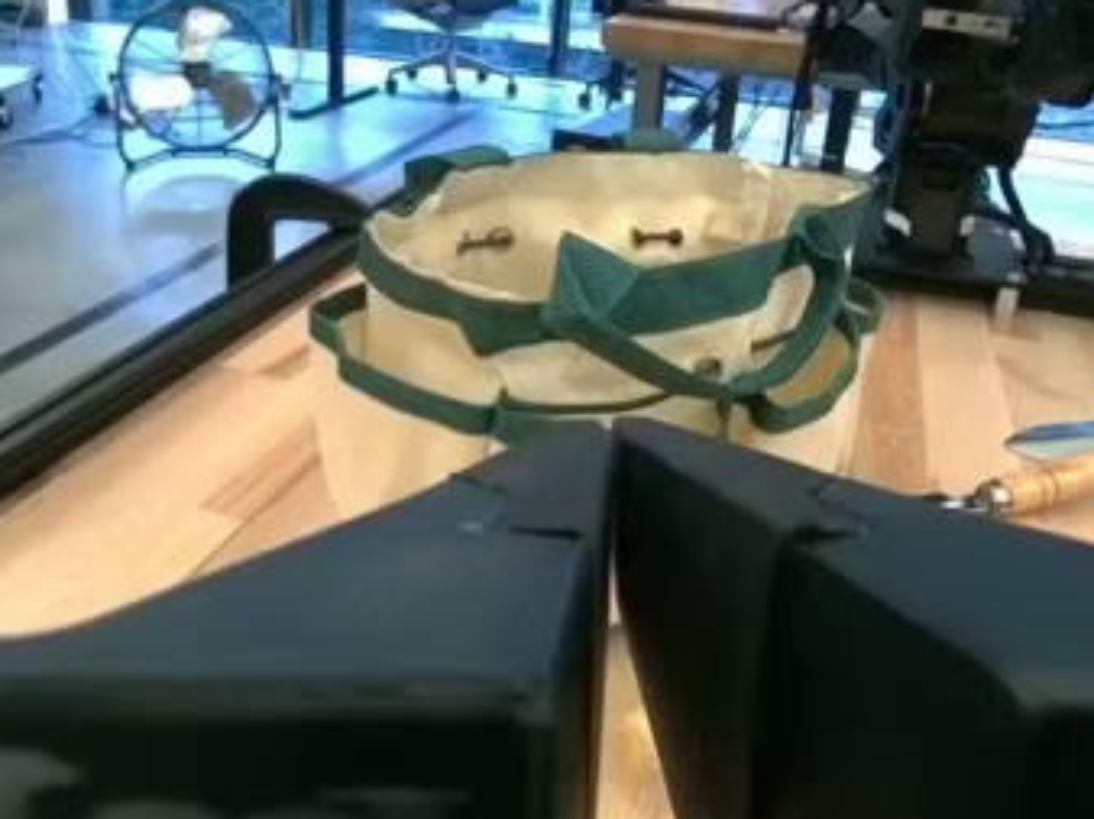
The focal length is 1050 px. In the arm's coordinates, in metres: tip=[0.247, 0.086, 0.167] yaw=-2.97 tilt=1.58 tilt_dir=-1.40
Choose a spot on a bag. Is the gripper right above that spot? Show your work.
Bag: pixel (597, 283)
Where the gripper would land: below the picture
Error right in the picture ≈ 0.013 m
Error up in the picture ≈ 0.170 m
Picture right, in the arm's axes = (cos(yaw), sin(yaw)) = (cos(-2.97), sin(-2.97)) = (-0.985, -0.171)
Picture up, in the arm's axes = (-sin(yaw), cos(yaw)) = (0.171, -0.985)
Move = error right × picture right + error up × picture up = 0.013 × (-0.985, -0.171) + 0.170 × (0.171, -0.985) = (0.016, -0.170) m
Target = tip + move = (0.247, 0.086) + (0.016, -0.170) = (0.263, -0.084) m
Length of the move = √(0.016² + (-0.170)²) = 0.171 m
Lined up (within 0.02 m)? 0.171 ≥ 0.02, so no
